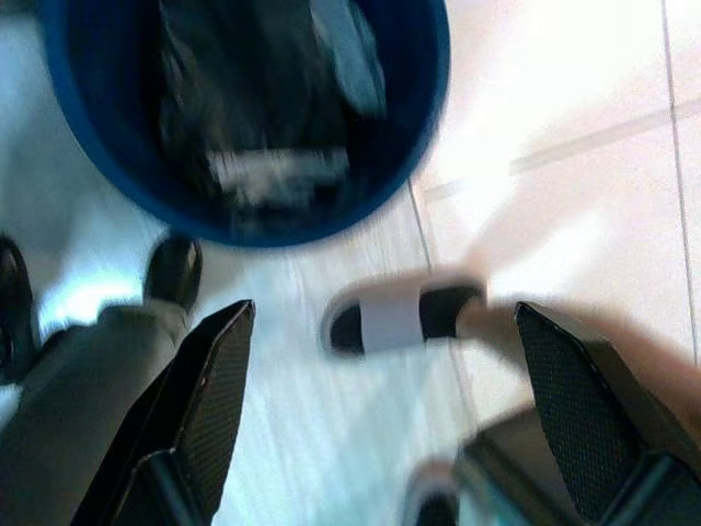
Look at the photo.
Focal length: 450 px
Question: Given pixel column 186, row 265 and pixel column 444, row 237, return the one farther from the camera.
Answer: Pixel column 444, row 237.

Question: Is distance camera to pixel column 592, row 374 smaller than 4 inches?
Answer: Yes.

Question: What's the distance to pixel column 308, row 105 from the camera position? A rough figure will do.
Answer: 17 inches.

Question: i need the depth for pixel column 317, row 192
A rough figure will do.
Answer: 18 inches.

